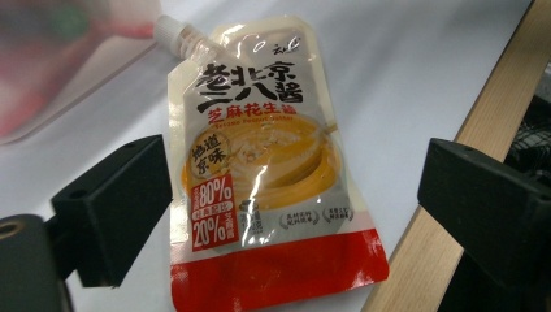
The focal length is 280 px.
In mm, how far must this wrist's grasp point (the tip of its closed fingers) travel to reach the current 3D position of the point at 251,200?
28

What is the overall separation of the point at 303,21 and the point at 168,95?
0.321 feet

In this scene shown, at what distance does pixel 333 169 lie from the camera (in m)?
0.137

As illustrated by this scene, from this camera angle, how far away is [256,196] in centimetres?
12.2

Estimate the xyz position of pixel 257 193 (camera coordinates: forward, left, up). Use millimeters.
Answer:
(123, 8, -16)

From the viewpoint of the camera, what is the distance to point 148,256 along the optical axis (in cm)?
13.0

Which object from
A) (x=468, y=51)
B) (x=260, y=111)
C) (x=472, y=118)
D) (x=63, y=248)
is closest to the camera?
(x=63, y=248)

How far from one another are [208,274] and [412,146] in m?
0.124

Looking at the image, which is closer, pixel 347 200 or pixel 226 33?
pixel 347 200

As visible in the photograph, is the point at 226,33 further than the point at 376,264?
Yes

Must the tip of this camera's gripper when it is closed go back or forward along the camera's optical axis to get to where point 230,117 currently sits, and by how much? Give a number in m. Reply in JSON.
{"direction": "forward", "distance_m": 0.031}

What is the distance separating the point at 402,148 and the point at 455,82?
0.214ft

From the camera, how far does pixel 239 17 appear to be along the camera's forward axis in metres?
0.203

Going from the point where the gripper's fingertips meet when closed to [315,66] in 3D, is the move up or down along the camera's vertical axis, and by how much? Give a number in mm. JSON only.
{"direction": "up", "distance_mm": 56}

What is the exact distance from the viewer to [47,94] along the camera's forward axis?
0.495 feet

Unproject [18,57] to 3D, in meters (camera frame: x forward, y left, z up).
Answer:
(0.130, 0.119, 0.046)

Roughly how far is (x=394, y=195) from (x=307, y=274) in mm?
63

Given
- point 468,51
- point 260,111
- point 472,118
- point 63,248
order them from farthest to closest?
1. point 468,51
2. point 472,118
3. point 260,111
4. point 63,248

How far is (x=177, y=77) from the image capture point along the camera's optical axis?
16.3 cm

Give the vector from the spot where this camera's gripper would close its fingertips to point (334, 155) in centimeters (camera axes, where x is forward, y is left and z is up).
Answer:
(3.1, -2.0, 0.2)

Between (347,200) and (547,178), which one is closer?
(347,200)

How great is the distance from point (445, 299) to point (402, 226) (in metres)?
0.035

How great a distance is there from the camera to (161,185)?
92 mm

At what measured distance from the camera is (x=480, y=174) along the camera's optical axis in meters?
0.070

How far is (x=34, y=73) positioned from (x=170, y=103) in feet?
0.214

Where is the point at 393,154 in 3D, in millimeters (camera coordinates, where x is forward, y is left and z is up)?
(154, -64, 1)

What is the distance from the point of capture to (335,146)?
14.8cm
